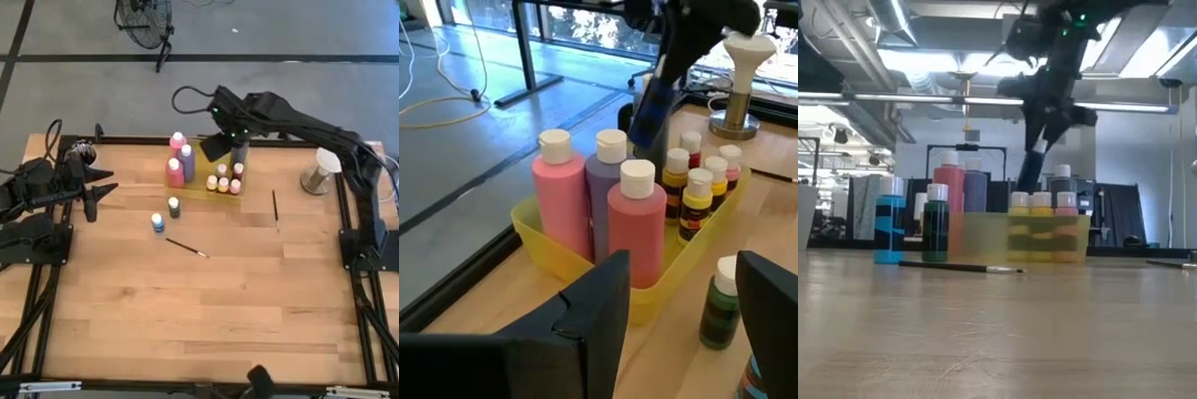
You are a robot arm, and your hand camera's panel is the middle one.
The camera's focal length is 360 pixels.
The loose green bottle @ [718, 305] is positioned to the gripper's right.
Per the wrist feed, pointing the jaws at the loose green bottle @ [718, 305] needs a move down.
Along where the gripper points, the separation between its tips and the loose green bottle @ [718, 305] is 6.3 inches.
